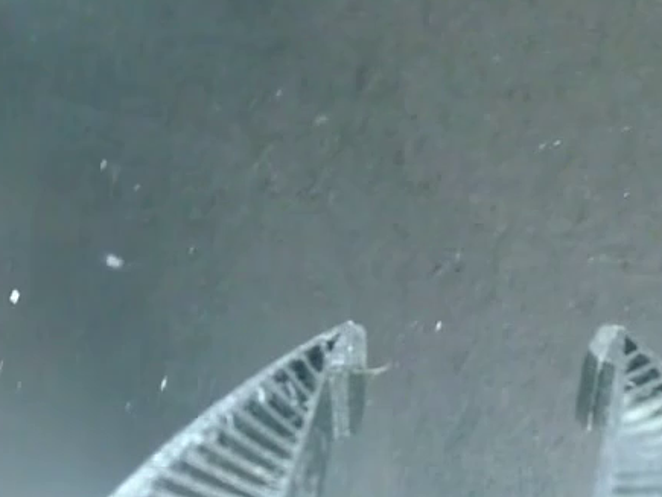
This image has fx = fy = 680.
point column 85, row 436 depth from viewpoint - 30.7 cm.
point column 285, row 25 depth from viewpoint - 30.3 cm.
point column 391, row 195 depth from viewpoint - 29.5 cm.
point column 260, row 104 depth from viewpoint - 30.3 cm.
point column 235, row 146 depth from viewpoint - 30.4 cm.
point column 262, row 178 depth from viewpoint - 30.2 cm.
